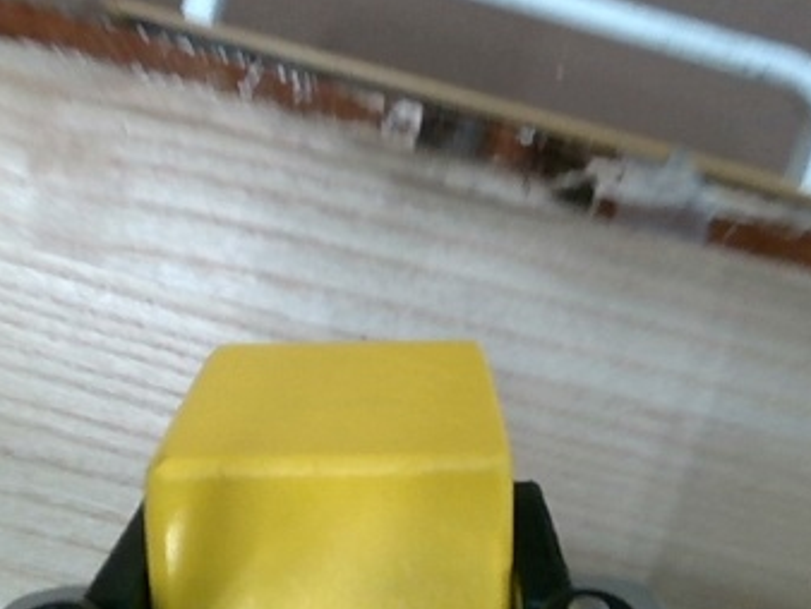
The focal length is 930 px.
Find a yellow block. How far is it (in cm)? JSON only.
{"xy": [327, 480], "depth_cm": 11.8}
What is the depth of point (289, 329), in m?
0.27
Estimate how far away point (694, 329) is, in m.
0.27
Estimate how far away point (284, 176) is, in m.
0.26
